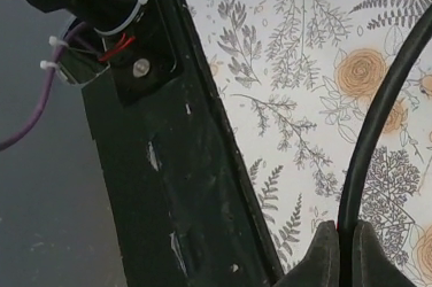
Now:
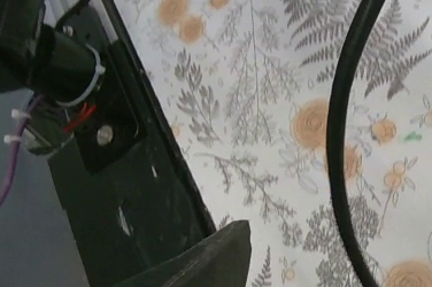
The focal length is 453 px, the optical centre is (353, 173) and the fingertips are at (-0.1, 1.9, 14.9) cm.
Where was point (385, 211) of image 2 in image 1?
[427, 168]
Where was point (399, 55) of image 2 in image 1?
out of view
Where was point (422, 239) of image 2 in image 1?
out of view
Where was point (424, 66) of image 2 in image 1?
out of view
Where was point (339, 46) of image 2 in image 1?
out of view
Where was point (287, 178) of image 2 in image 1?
[326, 126]
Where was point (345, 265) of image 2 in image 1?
[379, 220]
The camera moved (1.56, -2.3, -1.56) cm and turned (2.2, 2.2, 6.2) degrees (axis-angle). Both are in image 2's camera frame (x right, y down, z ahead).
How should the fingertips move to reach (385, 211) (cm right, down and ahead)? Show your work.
Match in image 1: (427, 168)
Lens distortion: small
With the camera's turn undone = (427, 168) rotated by (-2.2, -2.2, -6.2) degrees = (409, 178)
Parallax in y = 178 - 211 = -33 px
Pixels from centre = 178 - 173 = 5 px
Depth = (focal length × move down - pixels from centre × move ahead) / parallax = (453 × (-2.3) - 5 × (-1.56)) / (-33) = (-1041.9 - (-7.8)) / (-33) = -1034.1 / (-33) = 31.3 cm
Right of the camera = (x - centre x) × depth / focal length = (385 - 353) × 31.3 / 453 = 2.2 cm
Down from the camera = (y - centre y) × depth / focal length = (211 - 173) × 31.3 / 453 = 2.6 cm
Offset = (right, down, depth) - fingertips = (2.2, 2.6, 31.3) - (-0.1, 1.9, 14.9) = (2.3, 0.7, 16.4) cm
Between the fingers? no
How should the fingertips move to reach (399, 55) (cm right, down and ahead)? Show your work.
Match in image 1: out of view, so can't triangulate
Depth ≈ 34.6 cm
Right of the camera = (x - centre x) × depth / focal length = (399 - 353) × 34.6 / 453 = 3.5 cm
Down from the camera = (y - centre y) × depth / focal length = (55 - 173) × 34.6 / 453 = -9.0 cm
Offset = (right, down, depth) - fingertips = (3.5, -9.0, 34.6) - (-0.1, 1.9, 14.9) = (3.6, -10.9, 19.7) cm
Between the fingers? no
